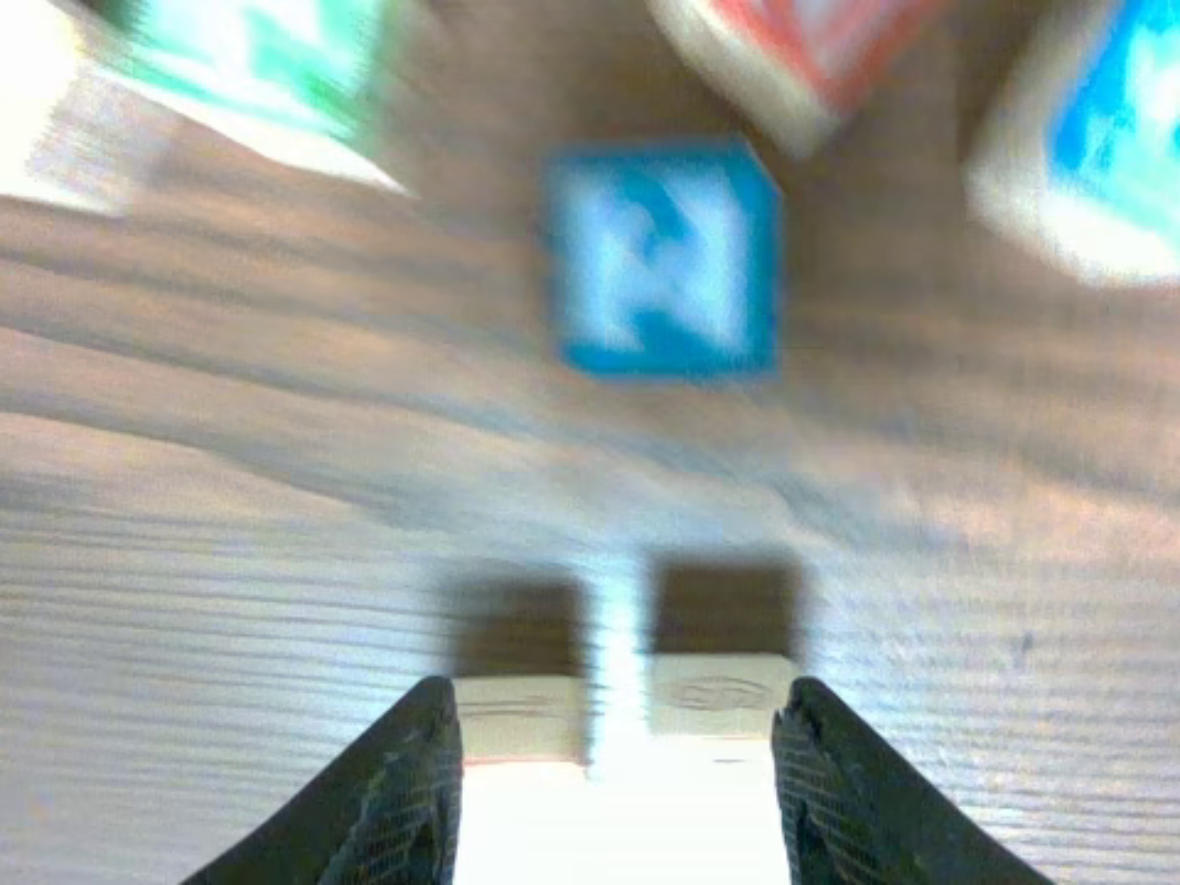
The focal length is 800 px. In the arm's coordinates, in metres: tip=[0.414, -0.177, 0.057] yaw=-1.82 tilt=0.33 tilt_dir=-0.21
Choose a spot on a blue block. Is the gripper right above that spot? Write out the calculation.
Blue block: pixel (662, 207)
Spot straight below the gripper: (610, 580)
Offset right in the picture ≈ 0.007 m
Offset up in the picture ≈ 0.064 m
Picture right, in the arm's axes = (cos(yaw), sin(yaw)) = (cos(-1.82), sin(-1.82)) = (-0.247, -0.969)
Picture up, in the arm's axes = (-sin(yaw), cos(yaw)) = (0.969, -0.247)
Move = offset right × picture right + offset up × picture up = 0.007 × (-0.247, -0.969) + 0.064 × (0.969, -0.247) = (0.060, -0.023) m
Goal = tip + move = (0.414, -0.177) + (0.060, -0.023) = (0.474, -0.200) m
Distance to move = √(0.060² + (-0.023)²) = 0.064 m
Lined up (within 0.02 m)? 0.064 ≥ 0.02, so no
